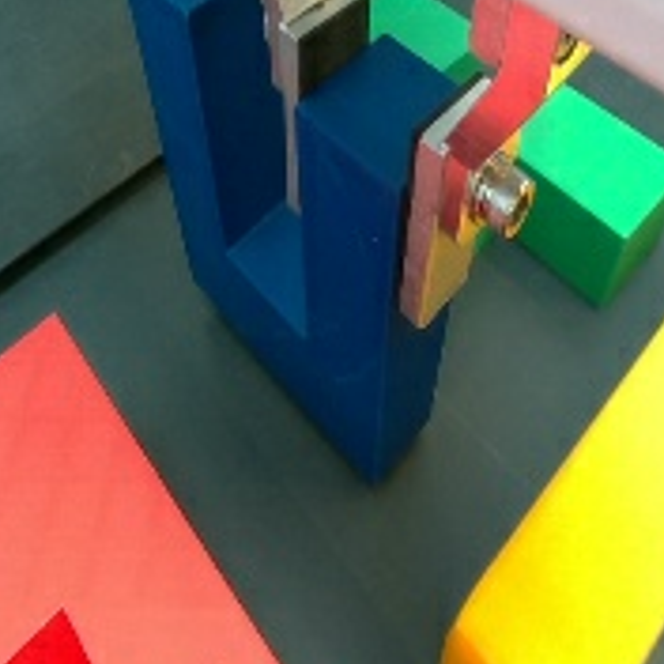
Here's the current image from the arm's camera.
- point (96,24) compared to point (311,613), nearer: point (311,613)
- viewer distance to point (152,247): 0.264 m
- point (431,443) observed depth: 0.210 m
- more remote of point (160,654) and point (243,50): point (243,50)
